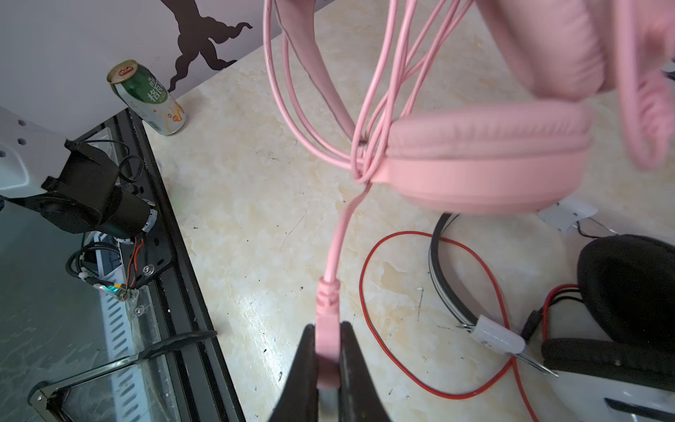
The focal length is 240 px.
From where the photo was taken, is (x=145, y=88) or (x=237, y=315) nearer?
(x=237, y=315)

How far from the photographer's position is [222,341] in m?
0.295

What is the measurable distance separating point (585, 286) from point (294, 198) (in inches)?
13.54

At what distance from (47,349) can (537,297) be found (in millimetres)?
622

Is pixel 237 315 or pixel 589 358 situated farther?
pixel 237 315

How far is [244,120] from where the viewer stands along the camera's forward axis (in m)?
0.457

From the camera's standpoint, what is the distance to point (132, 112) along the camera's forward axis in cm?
53.1

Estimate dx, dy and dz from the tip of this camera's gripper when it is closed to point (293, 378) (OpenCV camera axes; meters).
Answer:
(-0.009, -0.004, -0.028)

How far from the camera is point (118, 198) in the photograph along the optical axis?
0.331m

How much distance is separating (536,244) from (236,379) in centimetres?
38.1

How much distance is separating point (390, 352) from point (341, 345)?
8.70 inches

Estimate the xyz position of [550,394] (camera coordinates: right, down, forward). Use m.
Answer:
(0.210, 0.172, 0.223)

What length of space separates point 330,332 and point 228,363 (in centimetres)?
27.5

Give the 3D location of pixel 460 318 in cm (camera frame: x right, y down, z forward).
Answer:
(13.1, 10.9, 23.3)

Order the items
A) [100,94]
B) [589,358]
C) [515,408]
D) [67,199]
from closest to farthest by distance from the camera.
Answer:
[589,358]
[515,408]
[67,199]
[100,94]

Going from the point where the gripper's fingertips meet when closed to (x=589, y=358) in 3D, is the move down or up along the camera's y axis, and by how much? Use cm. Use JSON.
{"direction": "down", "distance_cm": 5.9}

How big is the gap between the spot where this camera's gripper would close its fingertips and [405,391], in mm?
215

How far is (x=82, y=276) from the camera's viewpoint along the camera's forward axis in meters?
0.341

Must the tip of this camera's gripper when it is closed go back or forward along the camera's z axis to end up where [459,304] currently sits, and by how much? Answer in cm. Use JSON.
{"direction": "forward", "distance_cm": 13.7}

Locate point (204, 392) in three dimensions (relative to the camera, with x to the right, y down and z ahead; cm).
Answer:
(-14.2, 20.9, 27.3)

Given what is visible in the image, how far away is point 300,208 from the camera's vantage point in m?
0.354

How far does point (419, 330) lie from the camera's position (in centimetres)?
26.3

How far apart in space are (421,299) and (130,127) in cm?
63.4

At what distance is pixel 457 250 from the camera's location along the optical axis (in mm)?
291

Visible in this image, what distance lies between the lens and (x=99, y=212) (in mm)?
285

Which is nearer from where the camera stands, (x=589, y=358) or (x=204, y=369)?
(x=589, y=358)

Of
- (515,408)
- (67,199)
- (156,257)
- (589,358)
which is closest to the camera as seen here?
(589,358)
